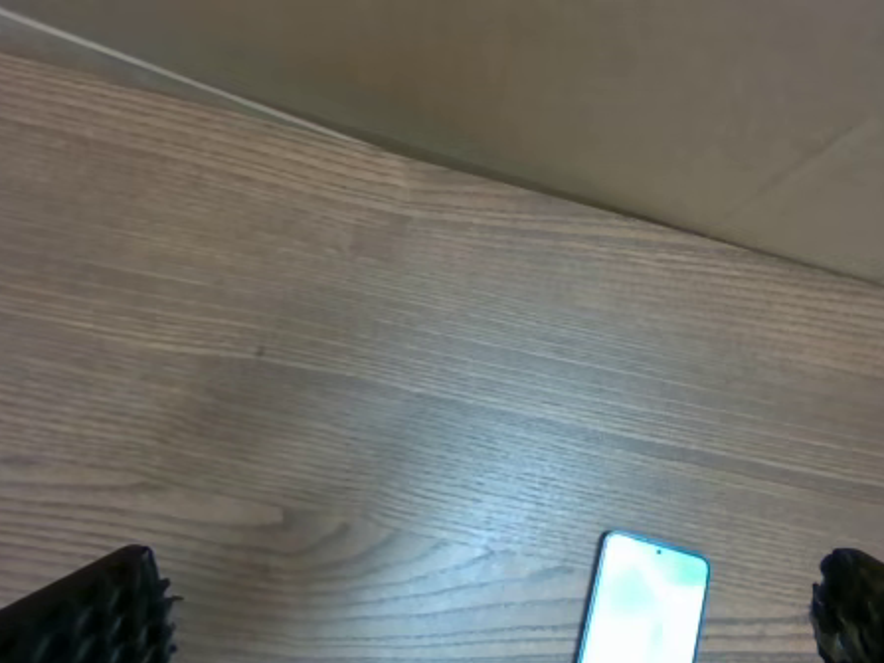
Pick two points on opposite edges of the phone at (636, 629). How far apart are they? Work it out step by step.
True size ≈ 7.9 cm
Edge pixels: (584, 619), (701, 642)
Size in pixels = √((701 - 584)² + (642 - 619)²) = 119 px
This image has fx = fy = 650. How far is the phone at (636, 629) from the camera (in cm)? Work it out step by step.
Depth = focal length · true size / size in pixels = 650 · 7.9 / 119 = 43.2 cm
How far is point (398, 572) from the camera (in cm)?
39.6
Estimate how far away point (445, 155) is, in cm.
45.3
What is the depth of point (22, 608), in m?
0.074
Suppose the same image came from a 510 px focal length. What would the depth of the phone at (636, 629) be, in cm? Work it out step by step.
Depth = focal length · true size / size in pixels = 510 · 7.9 / 119 = 33.9 cm
